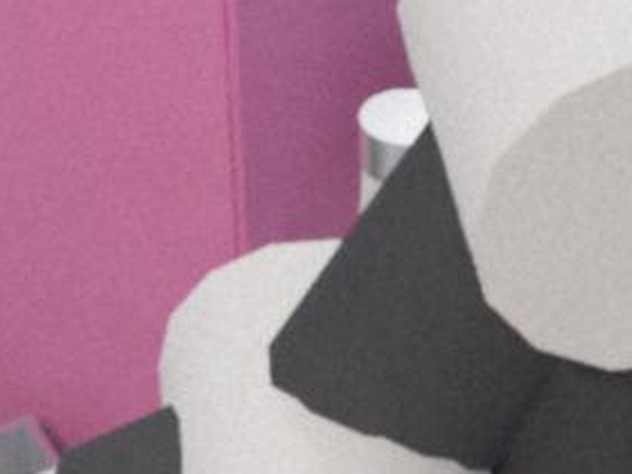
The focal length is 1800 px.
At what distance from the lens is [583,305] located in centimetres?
42.2

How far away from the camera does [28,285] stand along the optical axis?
0.783m

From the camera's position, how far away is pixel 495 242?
407 mm

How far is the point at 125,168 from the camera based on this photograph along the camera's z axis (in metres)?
0.705

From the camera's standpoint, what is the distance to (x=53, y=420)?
0.831 m

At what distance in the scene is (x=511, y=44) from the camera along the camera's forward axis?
1.341 ft

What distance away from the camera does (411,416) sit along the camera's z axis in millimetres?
466

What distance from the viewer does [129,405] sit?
2.597 ft
